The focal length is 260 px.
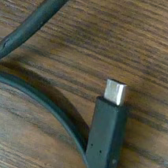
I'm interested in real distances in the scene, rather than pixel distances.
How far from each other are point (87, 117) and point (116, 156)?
18mm

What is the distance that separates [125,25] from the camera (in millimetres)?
94

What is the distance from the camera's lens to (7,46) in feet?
0.31

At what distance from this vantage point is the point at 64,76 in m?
0.10

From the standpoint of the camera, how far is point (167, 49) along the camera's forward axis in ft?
0.30

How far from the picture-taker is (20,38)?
0.09 m

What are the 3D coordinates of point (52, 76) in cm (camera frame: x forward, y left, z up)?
(9.8, 1.2, 0.3)

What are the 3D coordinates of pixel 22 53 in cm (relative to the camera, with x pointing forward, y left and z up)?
(9.9, 2.3, 1.1)

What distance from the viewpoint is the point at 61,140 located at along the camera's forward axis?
9.8 centimetres

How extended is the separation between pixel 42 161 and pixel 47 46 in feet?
0.15

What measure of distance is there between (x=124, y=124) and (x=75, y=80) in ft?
0.08

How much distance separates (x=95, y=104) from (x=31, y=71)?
2.8cm

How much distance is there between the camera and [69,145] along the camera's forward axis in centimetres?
9.8

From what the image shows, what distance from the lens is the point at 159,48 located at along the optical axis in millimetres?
93

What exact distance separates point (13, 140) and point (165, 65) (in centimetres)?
6.5

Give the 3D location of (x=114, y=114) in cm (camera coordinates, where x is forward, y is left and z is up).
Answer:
(8.5, -1.0, -1.0)

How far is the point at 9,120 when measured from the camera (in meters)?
0.10
